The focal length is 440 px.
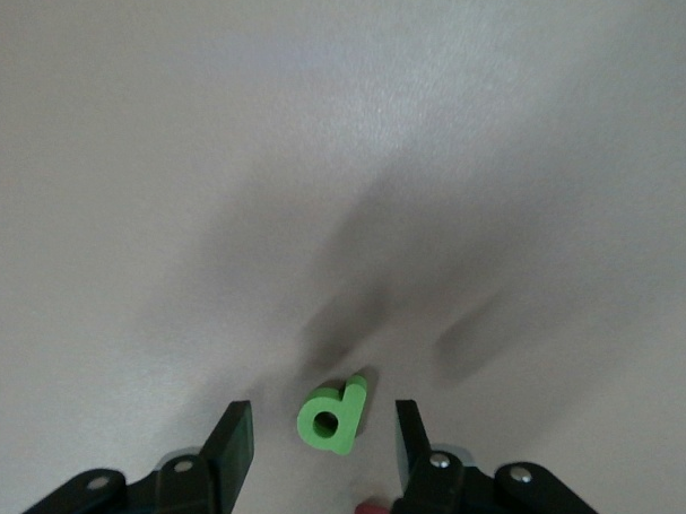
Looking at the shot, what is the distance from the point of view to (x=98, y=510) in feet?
0.325

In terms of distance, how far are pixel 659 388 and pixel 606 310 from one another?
0.127ft

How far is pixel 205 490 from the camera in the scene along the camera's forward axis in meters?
0.101

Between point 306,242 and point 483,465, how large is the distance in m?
0.118

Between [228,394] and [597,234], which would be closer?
[597,234]

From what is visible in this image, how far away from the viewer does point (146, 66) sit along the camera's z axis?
16.8cm

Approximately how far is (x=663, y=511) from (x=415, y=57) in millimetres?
206

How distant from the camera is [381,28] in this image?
0.511 feet

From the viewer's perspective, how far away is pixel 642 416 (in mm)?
169

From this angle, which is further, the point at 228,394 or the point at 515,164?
the point at 228,394

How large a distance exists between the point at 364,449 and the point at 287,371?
47 millimetres

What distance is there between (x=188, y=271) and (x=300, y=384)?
0.066 m

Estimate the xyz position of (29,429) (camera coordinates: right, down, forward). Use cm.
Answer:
(-14.4, 8.0, 20.1)

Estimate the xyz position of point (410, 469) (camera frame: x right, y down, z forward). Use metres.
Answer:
(0.018, 0.058, 0.117)

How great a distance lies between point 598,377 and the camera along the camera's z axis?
0.168 metres

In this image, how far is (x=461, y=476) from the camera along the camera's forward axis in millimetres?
107

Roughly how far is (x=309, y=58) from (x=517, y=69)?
0.075 metres

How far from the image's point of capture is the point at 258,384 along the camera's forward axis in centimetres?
18.5

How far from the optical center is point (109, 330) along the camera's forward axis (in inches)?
7.41

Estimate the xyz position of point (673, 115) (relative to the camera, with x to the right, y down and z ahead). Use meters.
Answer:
(0.116, -0.049, 0.150)
